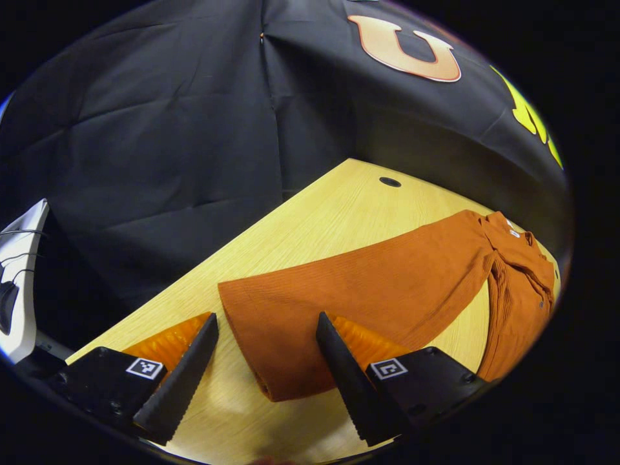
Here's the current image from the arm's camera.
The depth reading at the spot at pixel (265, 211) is 654 mm.
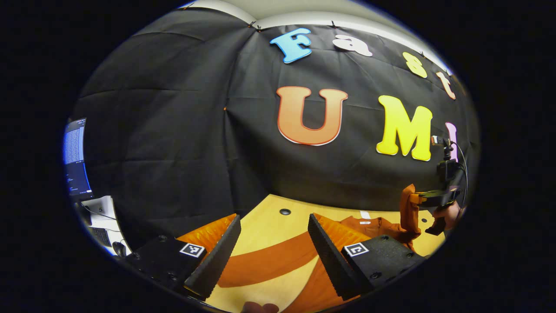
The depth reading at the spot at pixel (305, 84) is 575 mm.
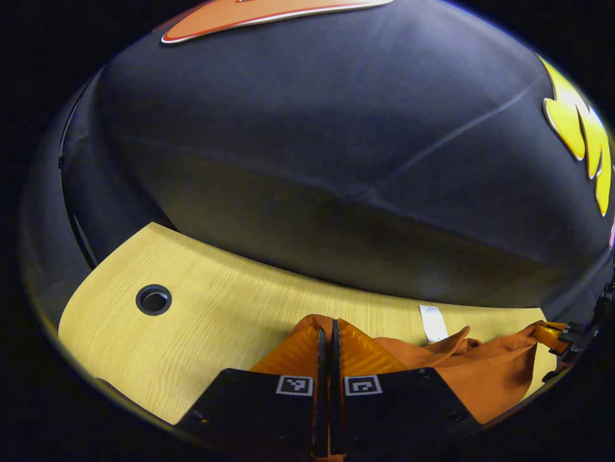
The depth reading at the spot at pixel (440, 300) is 289 mm.
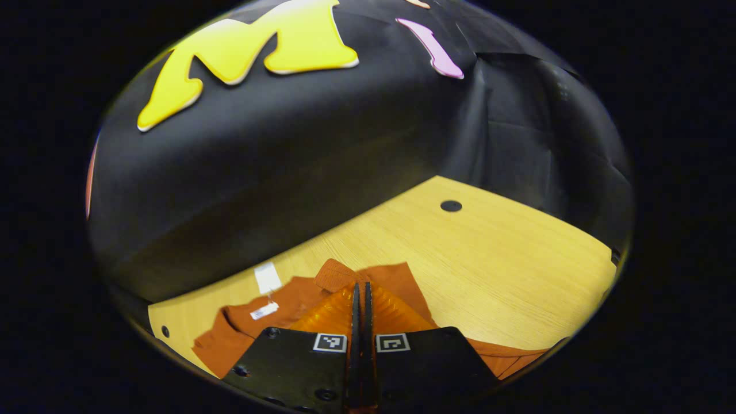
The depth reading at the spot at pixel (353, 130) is 300 mm.
